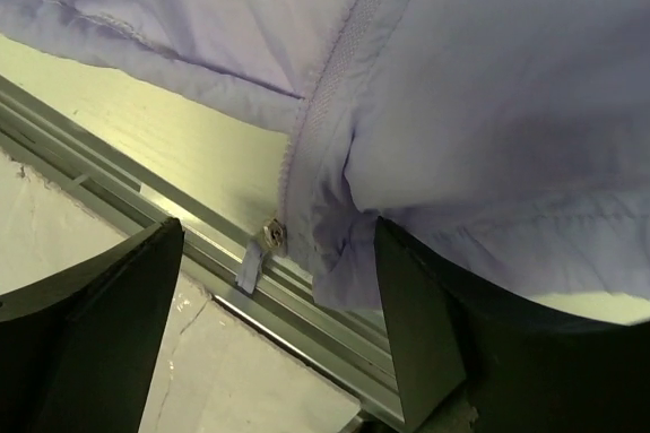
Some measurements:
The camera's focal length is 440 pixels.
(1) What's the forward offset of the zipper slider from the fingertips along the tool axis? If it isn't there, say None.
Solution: 1.3 cm.
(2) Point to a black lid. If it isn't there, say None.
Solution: None
